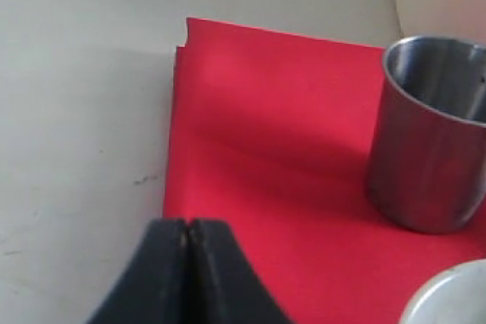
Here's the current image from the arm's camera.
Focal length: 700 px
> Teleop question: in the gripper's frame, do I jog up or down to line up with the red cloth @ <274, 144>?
down
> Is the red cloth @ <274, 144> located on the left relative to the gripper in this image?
no
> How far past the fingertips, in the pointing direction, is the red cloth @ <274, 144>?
26.1 centimetres
